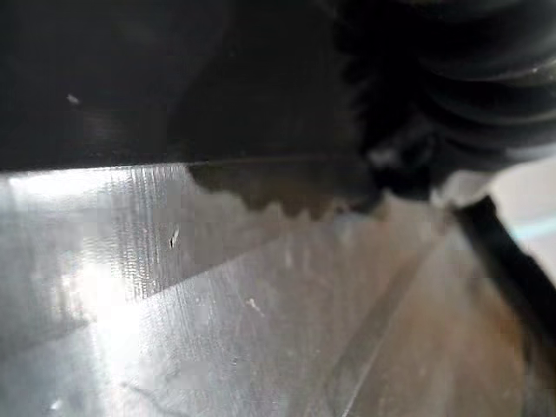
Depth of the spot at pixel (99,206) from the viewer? Around 89 millimeters
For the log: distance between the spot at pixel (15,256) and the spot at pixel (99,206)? Around 25 millimeters
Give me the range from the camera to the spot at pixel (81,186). Around 86 millimeters
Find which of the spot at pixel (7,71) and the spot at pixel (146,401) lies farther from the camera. The spot at pixel (146,401)
